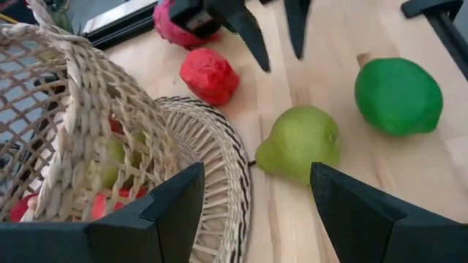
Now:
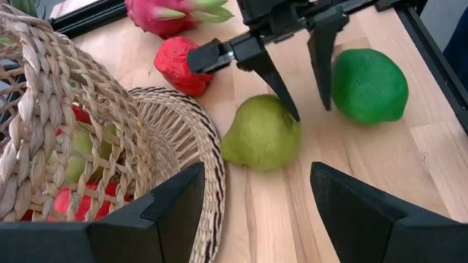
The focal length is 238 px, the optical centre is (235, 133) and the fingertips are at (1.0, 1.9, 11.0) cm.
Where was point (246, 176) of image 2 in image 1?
[269, 187]
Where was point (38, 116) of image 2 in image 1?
[79, 127]
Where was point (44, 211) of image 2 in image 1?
[83, 217]
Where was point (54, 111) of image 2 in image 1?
[93, 122]
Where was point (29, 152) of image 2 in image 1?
[72, 161]
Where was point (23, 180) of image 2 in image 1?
[66, 187]
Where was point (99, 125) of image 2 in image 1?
[131, 135]
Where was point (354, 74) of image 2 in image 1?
[383, 84]
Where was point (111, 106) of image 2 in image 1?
[140, 116]
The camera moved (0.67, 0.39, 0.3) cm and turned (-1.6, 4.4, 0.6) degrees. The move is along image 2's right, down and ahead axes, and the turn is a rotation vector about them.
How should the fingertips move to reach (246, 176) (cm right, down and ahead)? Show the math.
Same point in image 1: (269, 187)
Lens distortion: small
Corrected for the turn = (269, 187) rotated by (1.6, -4.4, -0.6) degrees = (251, 179)
Shift in x = 251 - 246 = 5 px, too small to triangulate
Estimated depth: about 28.3 cm
Right of the camera = (x - centre x) * depth / focal length = (246 - 235) * 28.3 / 238 = 1.3 cm
Down from the camera = (y - centre y) * depth / focal length = (176 - 133) * 28.3 / 238 = 5.1 cm
From the fingertips = (right, down, depth) - fingertips = (1.3, 5.1, 28.3) - (1.0, 1.9, 11.0) = (0.3, 3.2, 17.3) cm
Would the fingertips close on that exact spot? no
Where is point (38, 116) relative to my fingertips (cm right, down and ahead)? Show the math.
Same point in image 1: (79, 127)
Lens distortion: small, but there's too little parallax to triangulate reliably
Estimated depth: about 15.0 cm
Right of the camera: about -12.7 cm
Down from the camera: about -1.1 cm
From the fingertips = (right, down, depth) - fingertips = (-12.7, -1.1, 15.0) - (1.0, 1.9, 11.0) = (-13.7, -3.0, 4.0) cm
Would the fingertips close on that exact spot? no
